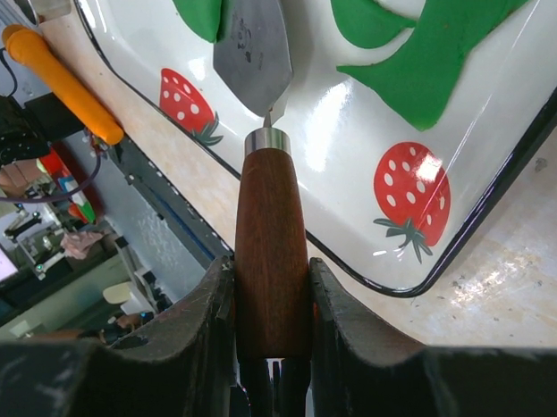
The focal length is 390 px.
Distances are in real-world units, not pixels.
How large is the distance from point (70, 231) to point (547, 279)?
3659mm

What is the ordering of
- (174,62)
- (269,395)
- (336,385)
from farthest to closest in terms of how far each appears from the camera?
(174,62), (269,395), (336,385)

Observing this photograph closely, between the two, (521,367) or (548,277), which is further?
(548,277)

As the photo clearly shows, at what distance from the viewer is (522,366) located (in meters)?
0.032

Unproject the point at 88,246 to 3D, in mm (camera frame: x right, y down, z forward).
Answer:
(-1609, 326, 3280)

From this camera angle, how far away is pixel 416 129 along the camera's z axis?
0.156 m

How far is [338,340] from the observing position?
0.239ft

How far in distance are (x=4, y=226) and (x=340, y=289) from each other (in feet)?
11.499

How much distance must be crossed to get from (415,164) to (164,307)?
1.031 meters

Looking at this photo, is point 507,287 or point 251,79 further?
point 251,79

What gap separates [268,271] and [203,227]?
1.125 ft

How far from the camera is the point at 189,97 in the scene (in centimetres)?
29.5

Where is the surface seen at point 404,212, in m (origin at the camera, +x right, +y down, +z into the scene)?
(0.062, 0.002, 0.188)

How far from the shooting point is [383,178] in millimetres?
186

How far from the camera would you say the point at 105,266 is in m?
4.632

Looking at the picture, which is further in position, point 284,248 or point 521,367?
point 284,248

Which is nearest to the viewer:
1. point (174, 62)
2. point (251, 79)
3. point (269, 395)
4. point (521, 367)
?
point (521, 367)

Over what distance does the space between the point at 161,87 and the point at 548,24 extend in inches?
10.87

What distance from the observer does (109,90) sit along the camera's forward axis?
44.7cm

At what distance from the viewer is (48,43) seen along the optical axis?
1.742 feet

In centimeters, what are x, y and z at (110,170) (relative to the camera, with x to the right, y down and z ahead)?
(-28.3, -6.5, 65.5)

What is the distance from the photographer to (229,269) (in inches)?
4.98

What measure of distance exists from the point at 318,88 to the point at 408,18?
60 millimetres
